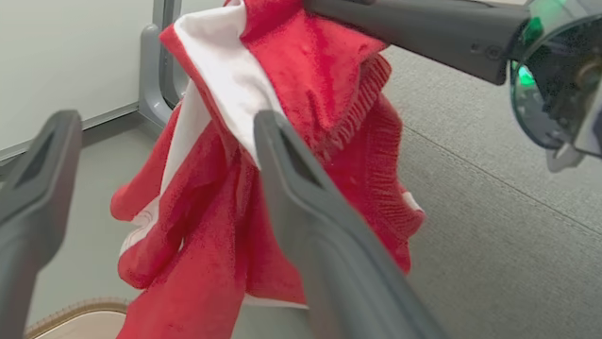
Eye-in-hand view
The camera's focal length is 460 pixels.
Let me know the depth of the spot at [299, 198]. 81 mm
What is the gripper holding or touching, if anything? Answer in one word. Clothing
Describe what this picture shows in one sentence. A red and white piece of fabric hangs bunched up near grey gripper fingers above a grey floor, with a dark arm and a shiny tinted lens, like part of a pair of sunglasses, at the upper right.
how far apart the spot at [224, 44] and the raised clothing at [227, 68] 11 mm
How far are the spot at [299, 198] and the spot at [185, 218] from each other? 149 mm
